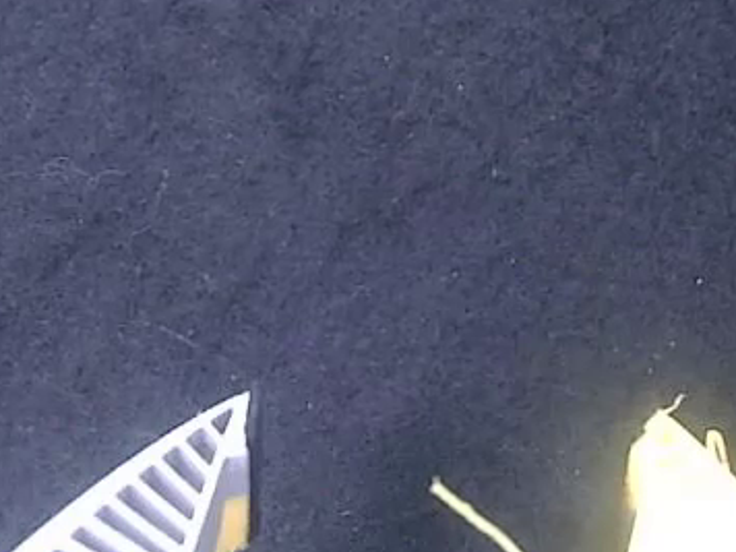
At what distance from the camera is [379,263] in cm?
17.1

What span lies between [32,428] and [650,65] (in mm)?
132

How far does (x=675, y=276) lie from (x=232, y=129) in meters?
0.09

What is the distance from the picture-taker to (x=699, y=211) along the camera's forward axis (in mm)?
174

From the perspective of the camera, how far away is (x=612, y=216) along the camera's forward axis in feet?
0.57

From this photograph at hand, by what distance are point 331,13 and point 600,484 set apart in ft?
0.33

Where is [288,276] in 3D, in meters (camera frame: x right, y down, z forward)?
(-0.014, 0.000, 0.170)

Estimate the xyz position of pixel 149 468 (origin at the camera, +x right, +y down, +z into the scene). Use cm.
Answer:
(-2.6, 2.3, 11.0)

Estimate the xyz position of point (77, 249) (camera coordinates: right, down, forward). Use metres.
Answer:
(-0.053, -0.005, 0.171)

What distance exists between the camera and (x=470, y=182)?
17.5cm

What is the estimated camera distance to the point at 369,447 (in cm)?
16.2

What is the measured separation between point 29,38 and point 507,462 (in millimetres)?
120

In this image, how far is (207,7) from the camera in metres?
0.18

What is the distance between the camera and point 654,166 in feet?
0.58

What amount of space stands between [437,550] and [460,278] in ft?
0.16

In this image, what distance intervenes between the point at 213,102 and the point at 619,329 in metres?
0.09

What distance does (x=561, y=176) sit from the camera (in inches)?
6.91

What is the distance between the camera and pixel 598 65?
0.596 ft
